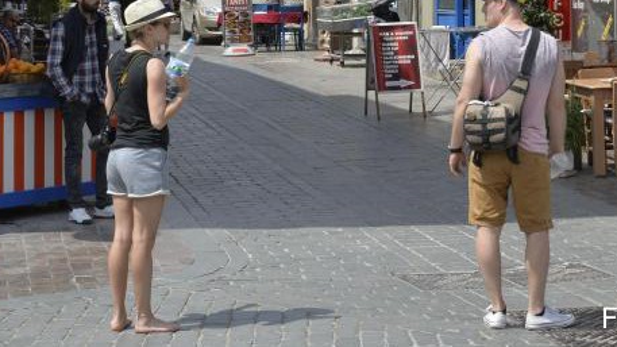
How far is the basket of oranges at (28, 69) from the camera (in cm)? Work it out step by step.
Opposite edges: (8, 70), (45, 70)
Real size ≈ 28.3 cm
Size in the image = 45 - 8 = 37 px
Focal length ≈ 1430 px
Depth = focal length · real size / size in the image = 1430 · 28.3 / 37 = 1093.8 cm
